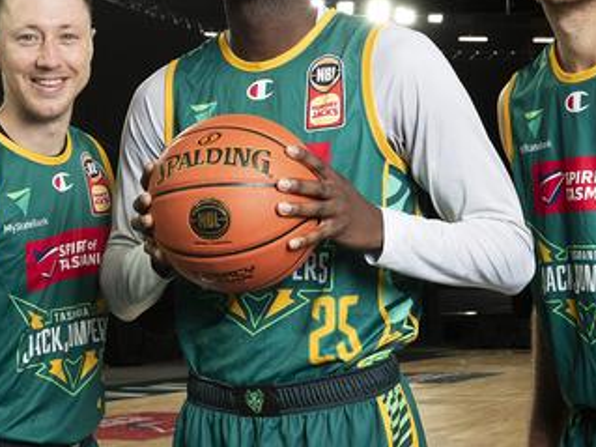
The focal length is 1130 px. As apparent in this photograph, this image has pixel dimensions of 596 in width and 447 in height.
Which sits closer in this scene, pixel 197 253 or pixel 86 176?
pixel 197 253

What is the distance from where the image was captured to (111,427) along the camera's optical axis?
967cm

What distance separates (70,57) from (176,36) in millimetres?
15138

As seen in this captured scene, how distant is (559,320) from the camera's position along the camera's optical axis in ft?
6.77

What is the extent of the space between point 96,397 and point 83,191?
0.42 m

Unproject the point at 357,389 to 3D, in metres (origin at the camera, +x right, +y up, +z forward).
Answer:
(0.10, -0.27, 1.81)

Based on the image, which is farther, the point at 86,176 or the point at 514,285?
the point at 86,176

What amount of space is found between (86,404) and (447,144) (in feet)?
2.97

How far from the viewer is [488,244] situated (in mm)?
1751

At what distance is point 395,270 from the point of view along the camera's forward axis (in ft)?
5.76

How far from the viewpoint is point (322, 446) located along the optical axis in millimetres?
1761

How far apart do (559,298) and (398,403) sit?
40 centimetres

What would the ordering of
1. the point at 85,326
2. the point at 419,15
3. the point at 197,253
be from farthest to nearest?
the point at 419,15 → the point at 85,326 → the point at 197,253

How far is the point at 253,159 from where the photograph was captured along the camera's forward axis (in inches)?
65.8

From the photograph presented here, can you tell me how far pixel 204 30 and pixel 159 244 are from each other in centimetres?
1518

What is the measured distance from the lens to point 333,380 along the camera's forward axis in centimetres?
180

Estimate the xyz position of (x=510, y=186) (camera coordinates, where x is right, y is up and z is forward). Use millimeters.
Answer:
(339, 59, 1830)

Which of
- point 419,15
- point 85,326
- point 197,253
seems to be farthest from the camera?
point 419,15

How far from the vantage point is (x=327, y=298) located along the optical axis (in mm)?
1823

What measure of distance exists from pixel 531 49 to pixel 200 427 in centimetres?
1697

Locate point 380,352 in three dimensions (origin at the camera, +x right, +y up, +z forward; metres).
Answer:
(0.13, -0.21, 1.85)

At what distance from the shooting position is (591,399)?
1.99 meters
